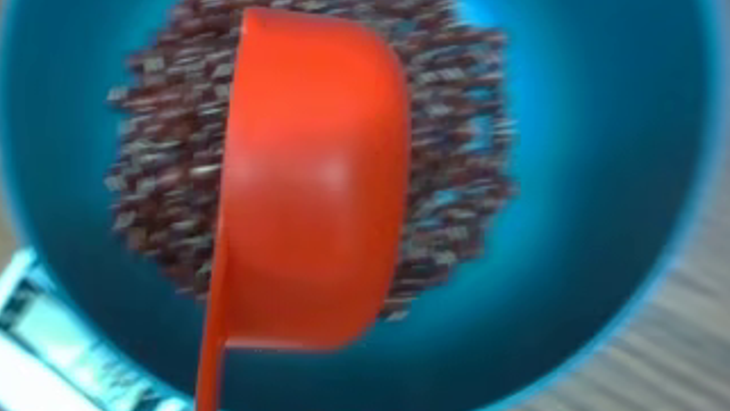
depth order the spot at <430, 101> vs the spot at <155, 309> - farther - The spot at <430, 101>.
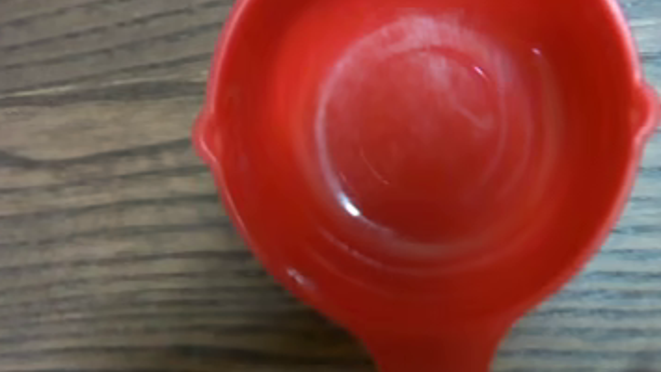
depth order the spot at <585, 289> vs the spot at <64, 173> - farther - The spot at <64, 173>.
